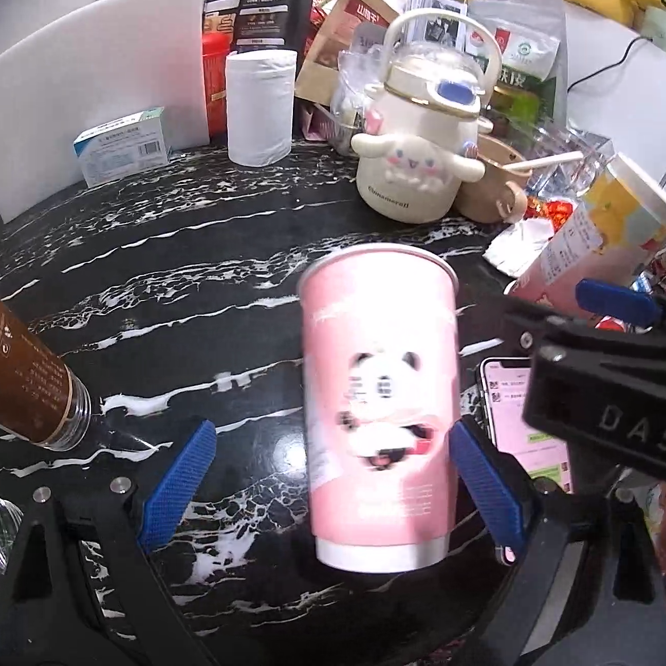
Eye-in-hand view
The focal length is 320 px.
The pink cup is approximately 6.9 cm in width.
